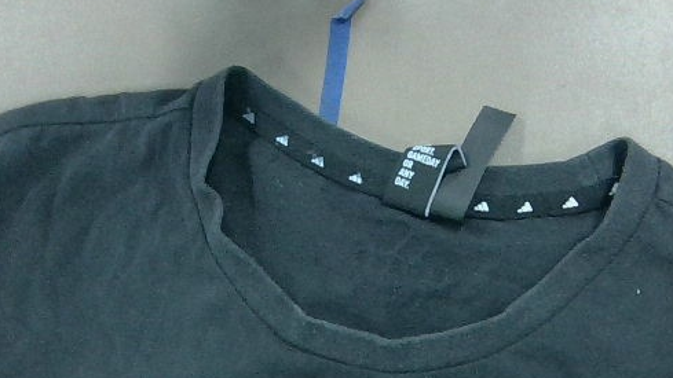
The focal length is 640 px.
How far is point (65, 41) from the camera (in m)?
0.332
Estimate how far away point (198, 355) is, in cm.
29.3
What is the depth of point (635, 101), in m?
0.283
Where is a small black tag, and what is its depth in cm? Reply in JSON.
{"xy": [413, 186], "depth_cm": 28.1}
